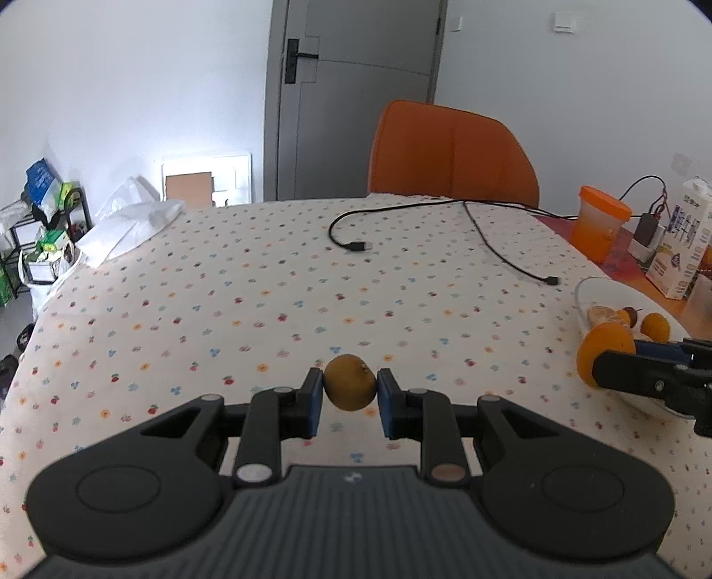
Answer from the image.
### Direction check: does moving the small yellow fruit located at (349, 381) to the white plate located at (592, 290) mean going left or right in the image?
right

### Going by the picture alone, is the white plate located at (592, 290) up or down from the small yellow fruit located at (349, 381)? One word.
up

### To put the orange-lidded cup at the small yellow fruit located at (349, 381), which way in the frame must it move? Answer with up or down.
down

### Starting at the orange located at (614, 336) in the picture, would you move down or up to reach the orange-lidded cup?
up

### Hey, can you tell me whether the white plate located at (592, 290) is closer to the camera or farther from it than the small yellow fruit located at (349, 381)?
farther

